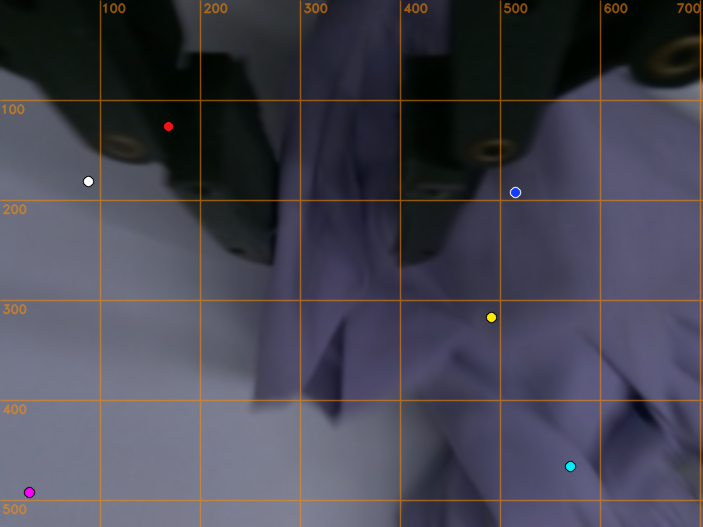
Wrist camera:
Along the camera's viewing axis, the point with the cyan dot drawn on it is 165 mm out.
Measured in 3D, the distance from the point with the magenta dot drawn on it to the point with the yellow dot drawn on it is 156 mm.
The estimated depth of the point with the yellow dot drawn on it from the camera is 142 mm.
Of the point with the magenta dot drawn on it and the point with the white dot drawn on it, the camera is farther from the point with the magenta dot drawn on it.
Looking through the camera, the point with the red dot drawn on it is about 69 mm away.
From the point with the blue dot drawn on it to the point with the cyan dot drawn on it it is 106 mm.
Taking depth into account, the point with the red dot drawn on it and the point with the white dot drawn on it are 76 mm apart.
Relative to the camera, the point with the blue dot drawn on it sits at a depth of 126 mm.
